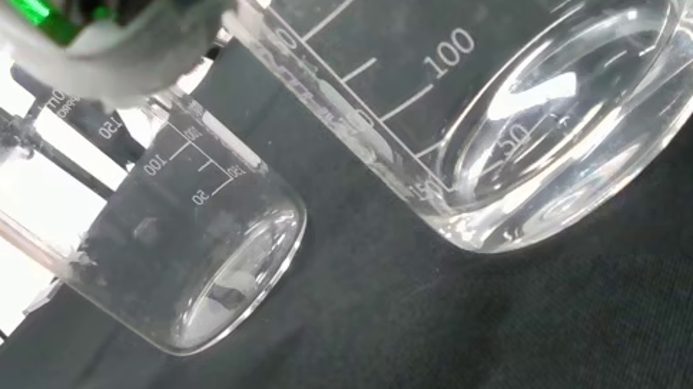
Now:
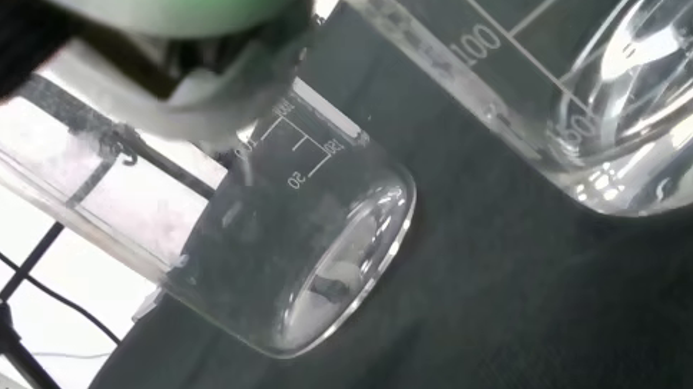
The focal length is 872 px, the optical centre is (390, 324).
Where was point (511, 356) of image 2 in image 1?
[369, 358]
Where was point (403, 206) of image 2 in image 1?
[295, 228]
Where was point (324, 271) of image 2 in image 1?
[221, 279]
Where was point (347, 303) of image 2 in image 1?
[241, 310]
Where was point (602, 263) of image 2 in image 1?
[440, 290]
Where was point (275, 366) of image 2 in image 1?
[172, 362]
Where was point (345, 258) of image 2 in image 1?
[242, 269]
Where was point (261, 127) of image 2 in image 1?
[172, 152]
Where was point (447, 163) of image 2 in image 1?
[334, 194]
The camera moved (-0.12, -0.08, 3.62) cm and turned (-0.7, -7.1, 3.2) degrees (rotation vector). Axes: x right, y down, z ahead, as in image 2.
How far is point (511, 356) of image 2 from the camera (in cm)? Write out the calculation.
Match in image 1: (369, 358)
Lens distortion: small
With the camera's turn undone = (369, 358) rotated by (0.7, 7.1, -3.2) degrees = (479, 346)
Disparity in x = 479 − 511 = -32 px
Pixels from centre = 479 − 390 = 89 px
Depth = (focal length × move right − pixels from centre × move ahead) ÷ disparity = (872 × (-0.12) − 89 × 3.62) ÷ (-32) = (-104.64 − 322.18) ÷ (-32) = -426.82 ÷ (-32) = 13.3 cm
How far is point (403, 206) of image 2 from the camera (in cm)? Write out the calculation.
Match in image 1: (295, 228)
Lens distortion: small
With the camera's turn undone = (295, 228) rotated by (0.7, 7.1, -3.2) degrees = (398, 220)
Disparity in y = 220 − 206 = 14 px
Pixels from centre = 220 − 324 = -104 px
Depth = (focal length × move down − pixels from centre × move ahead) ÷ disparity = (872 × (-0.08) − (-104) × 3.62) ÷ 14 = (-69.76 − (-376.48)) ÷ 14 = 306.72 ÷ 14 = 21.9 cm
